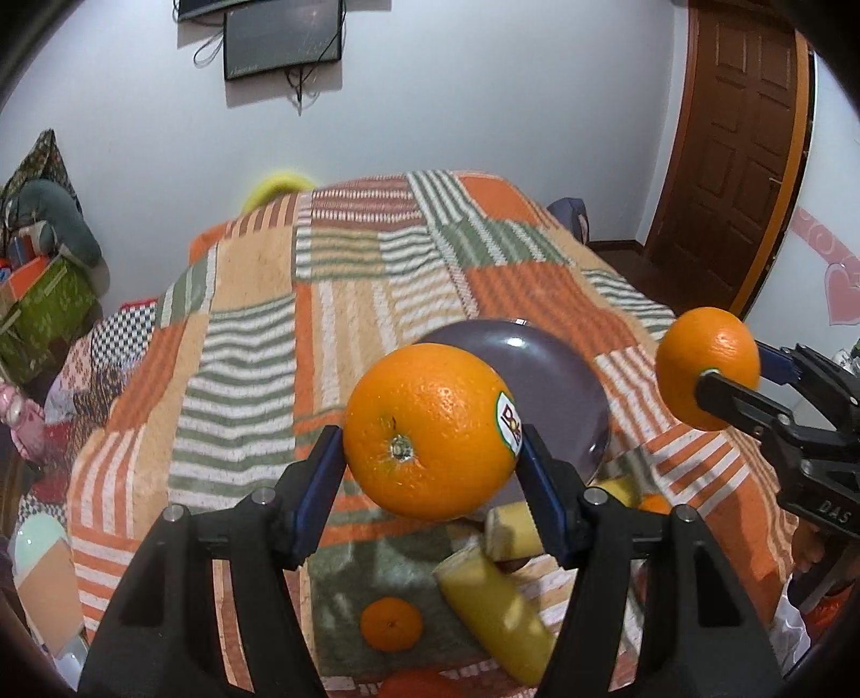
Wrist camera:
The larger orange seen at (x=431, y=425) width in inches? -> 2.3
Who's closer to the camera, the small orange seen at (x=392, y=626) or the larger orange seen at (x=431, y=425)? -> larger orange
